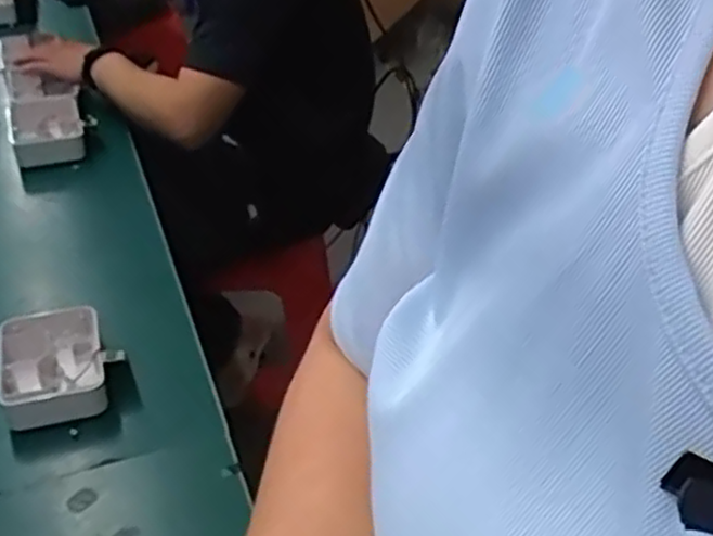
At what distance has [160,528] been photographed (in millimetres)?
696

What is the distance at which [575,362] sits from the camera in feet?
0.714

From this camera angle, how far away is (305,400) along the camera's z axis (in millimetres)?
396

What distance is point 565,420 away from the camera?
0.216 meters

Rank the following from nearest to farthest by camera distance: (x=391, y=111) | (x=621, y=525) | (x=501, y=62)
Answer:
(x=621, y=525), (x=501, y=62), (x=391, y=111)

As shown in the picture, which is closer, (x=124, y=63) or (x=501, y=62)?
(x=501, y=62)

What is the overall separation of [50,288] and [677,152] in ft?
2.900

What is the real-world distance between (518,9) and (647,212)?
0.087 metres

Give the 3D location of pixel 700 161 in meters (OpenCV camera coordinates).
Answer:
(0.085, -0.026, 0.202)

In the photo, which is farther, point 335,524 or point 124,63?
point 124,63

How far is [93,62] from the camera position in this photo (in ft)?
3.884

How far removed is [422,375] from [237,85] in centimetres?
92.0

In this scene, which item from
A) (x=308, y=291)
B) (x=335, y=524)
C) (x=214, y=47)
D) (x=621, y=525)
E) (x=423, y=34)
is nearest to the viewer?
(x=621, y=525)

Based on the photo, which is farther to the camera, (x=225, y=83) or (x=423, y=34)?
(x=423, y=34)

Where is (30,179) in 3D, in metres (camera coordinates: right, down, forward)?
(-0.447, -0.121, 1.103)

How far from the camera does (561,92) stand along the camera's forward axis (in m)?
0.239

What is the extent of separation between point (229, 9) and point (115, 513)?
67.5cm

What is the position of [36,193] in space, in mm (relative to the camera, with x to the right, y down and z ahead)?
(-433, -100, 1088)

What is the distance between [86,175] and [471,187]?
0.969m

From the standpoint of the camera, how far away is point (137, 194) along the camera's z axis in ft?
3.678

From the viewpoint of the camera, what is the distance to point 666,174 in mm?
205

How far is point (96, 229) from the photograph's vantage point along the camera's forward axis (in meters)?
1.063

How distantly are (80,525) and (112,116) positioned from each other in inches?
26.79
